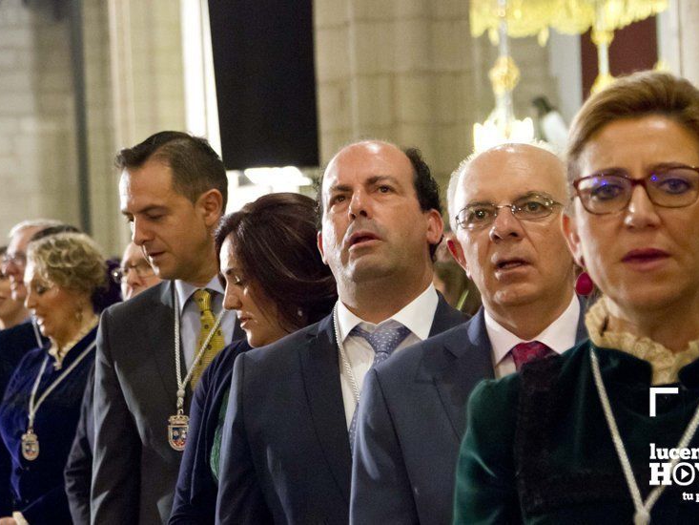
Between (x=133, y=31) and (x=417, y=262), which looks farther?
(x=133, y=31)

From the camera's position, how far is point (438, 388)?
2.88 metres

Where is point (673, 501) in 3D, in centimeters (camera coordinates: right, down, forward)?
(47, 34, 198)

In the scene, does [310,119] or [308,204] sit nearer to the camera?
[308,204]

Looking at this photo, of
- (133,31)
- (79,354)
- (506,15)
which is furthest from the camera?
(133,31)

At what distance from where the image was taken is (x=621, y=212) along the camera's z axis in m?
2.03

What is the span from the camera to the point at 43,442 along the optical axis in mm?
5337

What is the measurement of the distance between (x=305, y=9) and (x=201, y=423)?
4.22 m

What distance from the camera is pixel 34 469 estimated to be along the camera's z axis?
208 inches

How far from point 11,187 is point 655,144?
19265mm

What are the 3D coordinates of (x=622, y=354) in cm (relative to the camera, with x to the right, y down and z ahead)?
(41, 14, 206)

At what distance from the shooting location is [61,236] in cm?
575

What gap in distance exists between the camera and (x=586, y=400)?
2.05m

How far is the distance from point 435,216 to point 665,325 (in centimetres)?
162

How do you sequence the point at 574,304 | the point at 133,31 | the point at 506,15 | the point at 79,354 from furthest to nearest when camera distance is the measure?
the point at 133,31
the point at 506,15
the point at 79,354
the point at 574,304

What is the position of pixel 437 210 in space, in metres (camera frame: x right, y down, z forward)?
(0.23, -0.14, 3.67)

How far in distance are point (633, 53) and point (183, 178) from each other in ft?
37.9

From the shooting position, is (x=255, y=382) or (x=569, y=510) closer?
(x=569, y=510)

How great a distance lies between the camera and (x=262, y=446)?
325 centimetres

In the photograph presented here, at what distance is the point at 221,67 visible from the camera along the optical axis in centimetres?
731

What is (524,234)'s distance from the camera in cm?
308

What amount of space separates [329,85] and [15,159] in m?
11.6

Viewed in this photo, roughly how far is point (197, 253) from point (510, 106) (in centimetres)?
824
